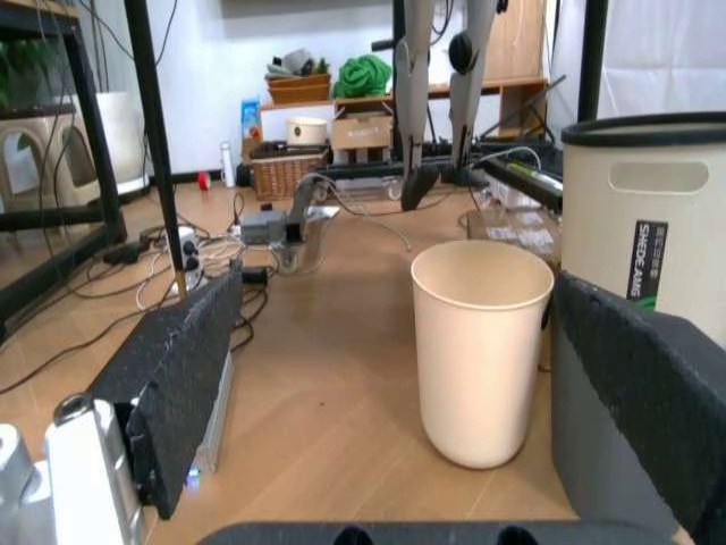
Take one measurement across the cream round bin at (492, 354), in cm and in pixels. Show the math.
True size ≈ 18.4 cm
Endpoints: (418, 354), (538, 354)
Size in the image = 538 - 418 = 120 px
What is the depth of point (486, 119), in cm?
231.6
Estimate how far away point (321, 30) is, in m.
2.403
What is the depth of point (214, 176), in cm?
265.7
